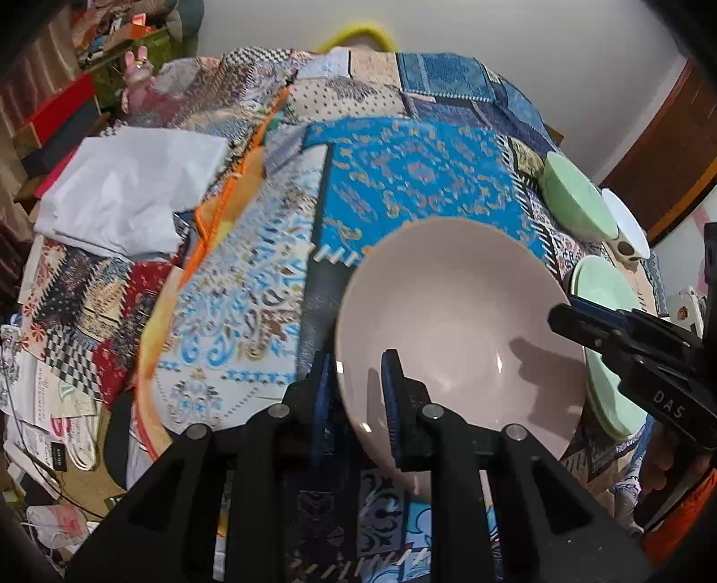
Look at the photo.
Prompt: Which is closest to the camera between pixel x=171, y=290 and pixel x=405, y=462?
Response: pixel x=405, y=462

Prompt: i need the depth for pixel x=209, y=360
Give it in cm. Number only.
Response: 15.2

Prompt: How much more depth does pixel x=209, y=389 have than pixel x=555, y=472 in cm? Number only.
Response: 9.7

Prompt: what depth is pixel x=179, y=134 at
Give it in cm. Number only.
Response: 37.0

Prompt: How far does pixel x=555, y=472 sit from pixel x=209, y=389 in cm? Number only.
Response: 17.2

